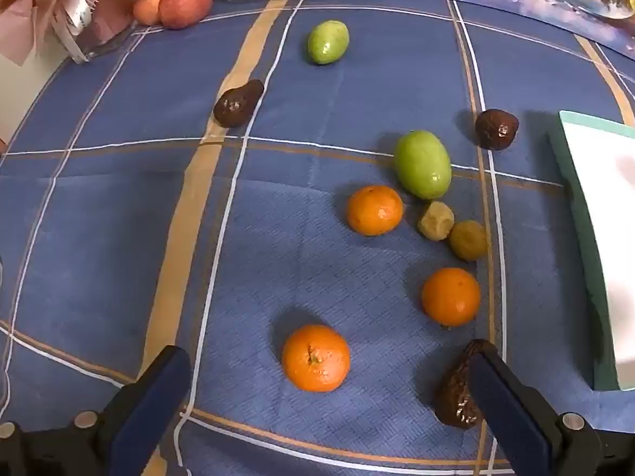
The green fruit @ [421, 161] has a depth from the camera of 0.202 meters.
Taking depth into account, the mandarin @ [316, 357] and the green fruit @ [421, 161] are 0.135 meters apart.
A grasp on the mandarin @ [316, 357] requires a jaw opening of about 0.037 meters.
